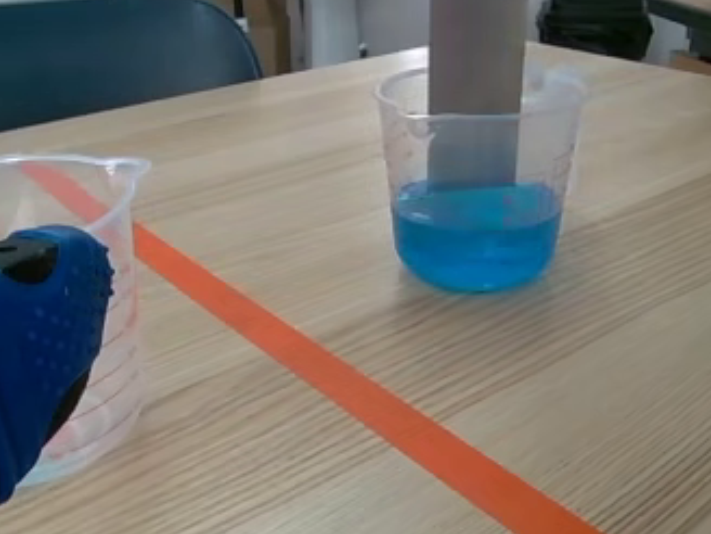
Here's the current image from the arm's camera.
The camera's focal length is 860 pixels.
### Need to know how long the blue solution near (473, 242) is before moving on.
A. 34 cm
B. 16 cm
C. 7 cm
D. 3 cm
C. 7 cm

